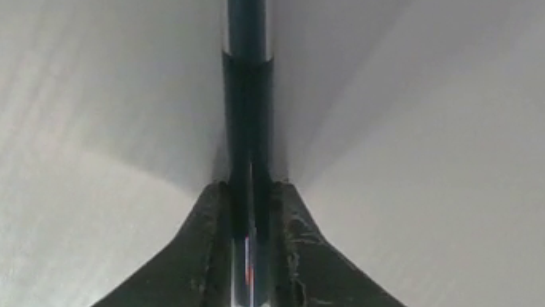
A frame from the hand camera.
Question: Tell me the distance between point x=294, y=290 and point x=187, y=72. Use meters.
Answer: 0.054m

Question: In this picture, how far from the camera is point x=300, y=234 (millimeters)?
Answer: 112mm

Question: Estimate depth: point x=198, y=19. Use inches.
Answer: 4.8in

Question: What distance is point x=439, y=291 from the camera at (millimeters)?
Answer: 171mm

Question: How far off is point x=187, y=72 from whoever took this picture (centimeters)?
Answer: 12.8cm

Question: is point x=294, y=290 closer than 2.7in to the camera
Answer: no

